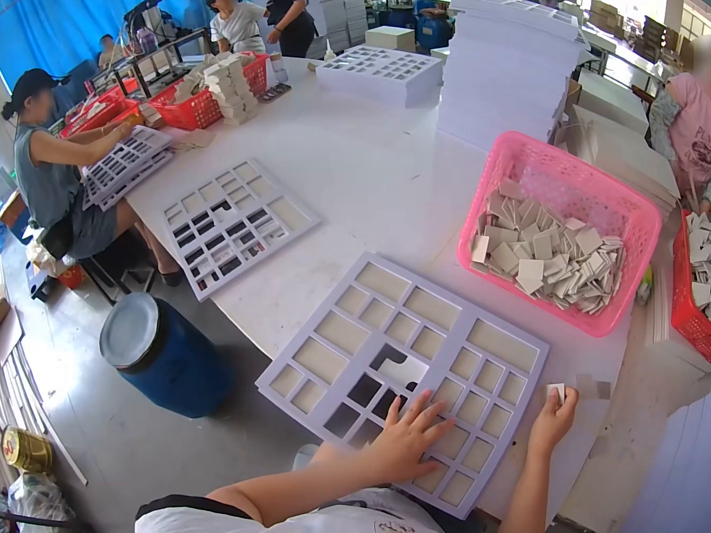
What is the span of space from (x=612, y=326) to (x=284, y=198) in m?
0.872

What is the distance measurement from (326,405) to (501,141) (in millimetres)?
579

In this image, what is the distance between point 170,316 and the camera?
0.930 metres

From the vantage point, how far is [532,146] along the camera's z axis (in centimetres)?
53.4

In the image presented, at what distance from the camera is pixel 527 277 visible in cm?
57.7

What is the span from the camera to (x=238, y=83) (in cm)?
107.9

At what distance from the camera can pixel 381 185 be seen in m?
0.865

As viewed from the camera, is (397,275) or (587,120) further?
(587,120)

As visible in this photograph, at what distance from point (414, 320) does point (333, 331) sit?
0.488 ft

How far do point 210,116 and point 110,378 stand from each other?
1657mm

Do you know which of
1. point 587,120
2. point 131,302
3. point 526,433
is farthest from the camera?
point 131,302

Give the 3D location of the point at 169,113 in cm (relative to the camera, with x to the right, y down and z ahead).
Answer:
(-86.6, -72.8, 120.5)

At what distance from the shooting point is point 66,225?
36.74 inches

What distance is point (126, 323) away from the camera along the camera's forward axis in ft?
2.887

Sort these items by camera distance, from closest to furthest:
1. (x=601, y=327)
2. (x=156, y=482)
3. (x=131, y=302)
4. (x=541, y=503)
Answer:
(x=541, y=503) < (x=601, y=327) < (x=131, y=302) < (x=156, y=482)

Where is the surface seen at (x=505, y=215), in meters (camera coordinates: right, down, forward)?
(0.307, -0.104, 0.602)

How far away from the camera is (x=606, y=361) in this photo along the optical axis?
0.497 meters

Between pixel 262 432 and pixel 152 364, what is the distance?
597mm

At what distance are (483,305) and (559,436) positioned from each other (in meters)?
0.291

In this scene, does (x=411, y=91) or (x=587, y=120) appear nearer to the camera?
(x=587, y=120)

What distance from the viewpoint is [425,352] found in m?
0.546

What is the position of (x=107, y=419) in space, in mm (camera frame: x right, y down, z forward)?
(-1470, 928, 1333)

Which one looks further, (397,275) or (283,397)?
(397,275)
